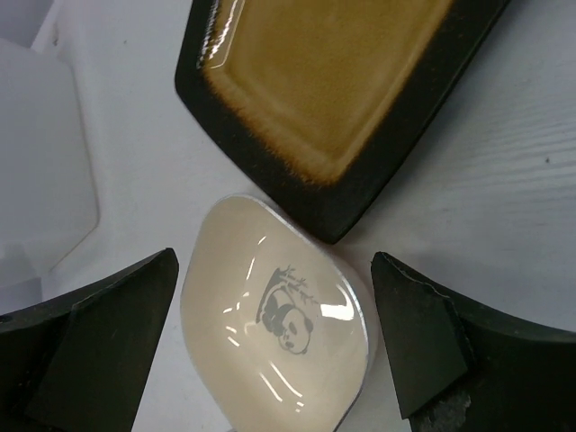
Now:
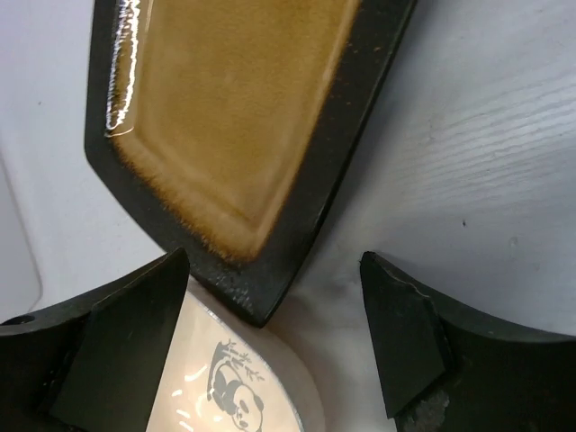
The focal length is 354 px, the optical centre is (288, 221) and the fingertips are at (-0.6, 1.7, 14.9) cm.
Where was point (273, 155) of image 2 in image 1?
[366, 91]
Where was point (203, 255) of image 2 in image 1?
[284, 178]
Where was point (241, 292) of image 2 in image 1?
[316, 211]
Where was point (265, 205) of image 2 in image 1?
[350, 137]
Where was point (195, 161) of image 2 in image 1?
[284, 96]
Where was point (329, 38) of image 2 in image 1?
out of view
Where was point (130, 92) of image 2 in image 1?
[227, 29]
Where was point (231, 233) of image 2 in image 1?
[313, 161]
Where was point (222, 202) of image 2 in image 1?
[306, 134]
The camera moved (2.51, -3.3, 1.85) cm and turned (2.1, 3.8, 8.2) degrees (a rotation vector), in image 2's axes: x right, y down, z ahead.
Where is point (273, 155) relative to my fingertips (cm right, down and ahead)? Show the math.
Same point in image 1: (366, 91)
Lens distortion: small
With the camera's turn undone = (366, 91) rotated by (-2.1, -3.8, -8.2) degrees = (323, 99)
Shift in y = 99 - 155 = -56 px
Pixels from centre = 99 - 221 = -122 px
Depth = (focal length · move down - pixels from centre · move ahead) / shift = (354 · (-3.3) - (-122) · 1.85) / (-56) = (-1168.2 - (-225.7)) / (-56) = -942.5 / (-56) = 16.8 cm
Right of the camera = (x - centre x) · depth / focal length = (273 - 288) · 16.8 / 354 = -0.7 cm
Down from the camera = (y - centre y) · depth / focal length = (155 - 221) · 16.8 / 354 = -3.1 cm
Offset = (right, down, depth) - fingertips = (-0.7, -3.1, 16.8) - (-0.6, 1.7, 14.9) = (-0.1, -4.8, 1.9) cm
Between the fingers? no
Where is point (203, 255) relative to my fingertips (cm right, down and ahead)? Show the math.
Same point in image 1: (284, 178)
Lens distortion: small
With the camera's turn undone = (284, 178) rotated by (-2.1, -3.8, -8.2) degrees = (255, 194)
Shift in y = 194 - 255 = -61 px
Pixels from centre = 194 - 221 = -27 px
Depth = (focal length · move down - pixels from centre · move ahead) / shift = (354 · (-3.3) - (-27) · 1.85) / (-61) = (-1168.2 - (-49.95)) / (-61) = -1118.25 / (-61) = 18.3 cm
Right of the camera = (x - centre x) · depth / focal length = (203 - 288) · 18.3 / 354 = -4.4 cm
Down from the camera = (y - centre y) · depth / focal length = (255 - 221) · 18.3 / 354 = 1.8 cm
Offset = (right, down, depth) - fingertips = (-4.4, 1.8, 18.3) - (-0.6, 1.7, 14.9) = (-3.8, 0.1, 3.4) cm
Between the fingers? no
